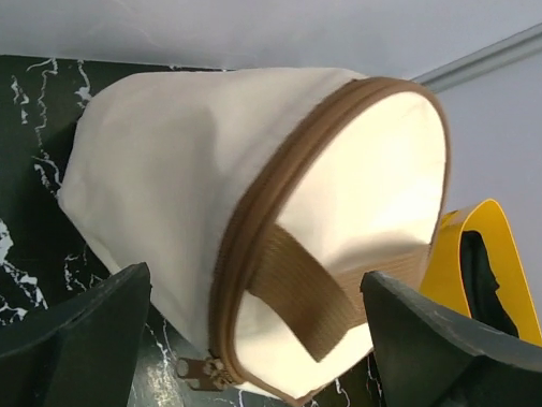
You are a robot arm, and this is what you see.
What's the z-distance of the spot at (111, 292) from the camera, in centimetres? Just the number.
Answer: 11.1
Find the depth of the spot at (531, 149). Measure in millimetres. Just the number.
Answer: 609
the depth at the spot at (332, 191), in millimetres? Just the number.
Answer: 166
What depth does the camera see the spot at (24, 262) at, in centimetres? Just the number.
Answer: 21.8
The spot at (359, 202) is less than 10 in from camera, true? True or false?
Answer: true
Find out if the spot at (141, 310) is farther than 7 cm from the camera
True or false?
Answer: true
